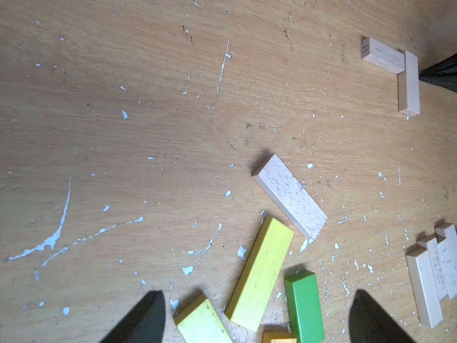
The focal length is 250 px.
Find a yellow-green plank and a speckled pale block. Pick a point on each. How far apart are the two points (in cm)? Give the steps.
Yellow-green plank: pixel (247, 303), depth ≈ 21.6 cm
Speckled pale block: pixel (274, 177), depth ≈ 24.5 cm
Gap in the image plane ≈ 10.5 cm
Depth gap = 24.5 − 21.6 = 2.9 cm
Total distance = √(gap in the image plane² + depth gap²) = √(10.5² + 2.9²) = 10.9 cm
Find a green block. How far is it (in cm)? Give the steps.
Location: (301, 285)
Edges: (288, 313), (320, 308)
Apparent size = √((320 − 288)² + (313 − 308)²) = 32 px
Physical size ≈ 3.3 cm
Distance = focal length × physical size ÷ apparent size = 250 × 3.3 ÷ 32 = 25.8 cm
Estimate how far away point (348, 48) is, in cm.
33.9
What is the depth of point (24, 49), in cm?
17.7
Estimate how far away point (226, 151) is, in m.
0.239
